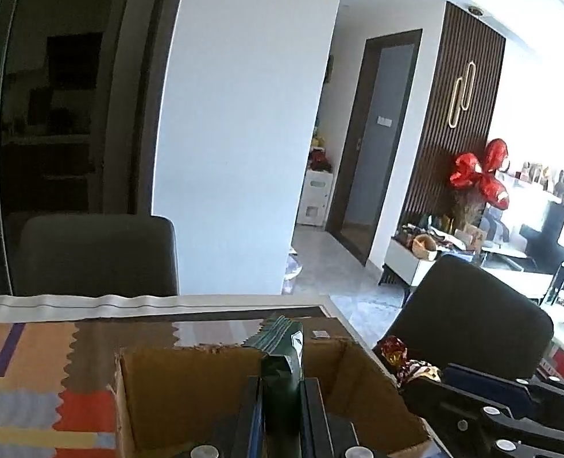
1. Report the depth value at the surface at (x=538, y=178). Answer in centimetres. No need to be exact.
269 centimetres
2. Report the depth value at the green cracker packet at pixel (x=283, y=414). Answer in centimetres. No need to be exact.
10 centimetres
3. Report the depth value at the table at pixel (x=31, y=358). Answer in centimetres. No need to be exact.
40 centimetres
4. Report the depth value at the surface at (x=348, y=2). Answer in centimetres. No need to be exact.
301 centimetres
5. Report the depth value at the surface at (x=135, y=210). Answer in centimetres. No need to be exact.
132 centimetres
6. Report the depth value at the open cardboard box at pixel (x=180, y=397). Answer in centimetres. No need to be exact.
29 centimetres
